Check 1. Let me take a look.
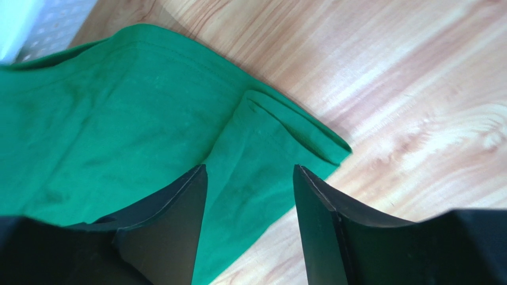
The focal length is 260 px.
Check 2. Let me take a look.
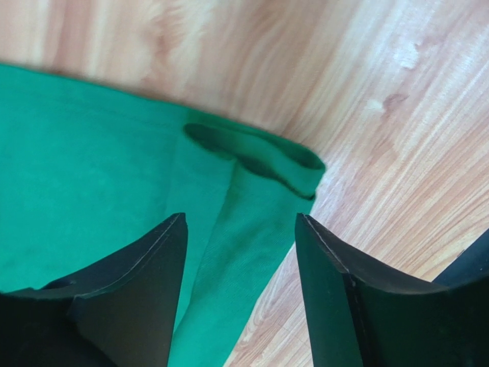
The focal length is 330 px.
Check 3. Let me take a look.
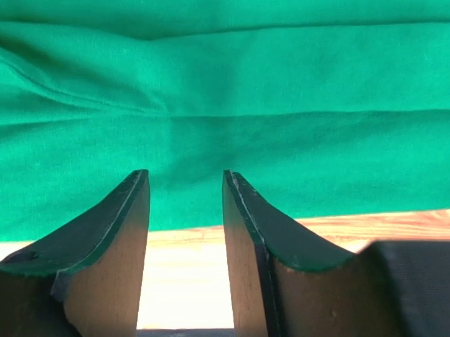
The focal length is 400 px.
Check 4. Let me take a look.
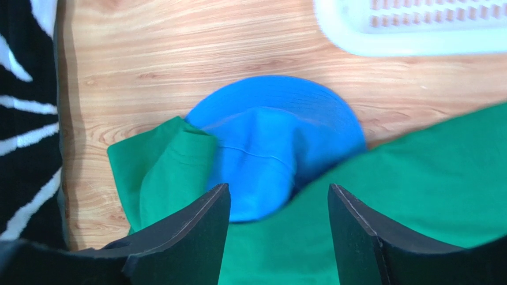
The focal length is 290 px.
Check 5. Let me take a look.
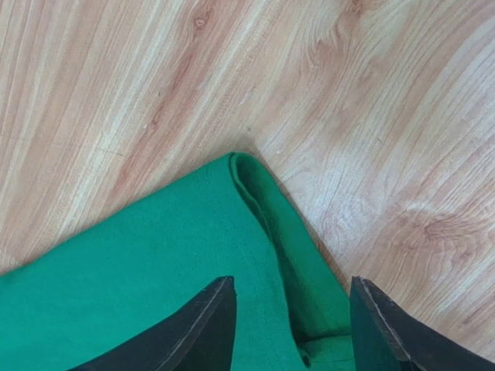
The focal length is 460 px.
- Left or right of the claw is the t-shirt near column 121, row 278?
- left
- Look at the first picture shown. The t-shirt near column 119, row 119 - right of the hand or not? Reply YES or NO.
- NO
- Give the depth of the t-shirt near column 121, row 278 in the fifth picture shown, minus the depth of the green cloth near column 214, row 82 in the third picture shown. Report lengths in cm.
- 10.1 cm
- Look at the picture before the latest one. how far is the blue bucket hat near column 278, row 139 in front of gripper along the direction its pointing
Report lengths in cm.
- 6.7 cm
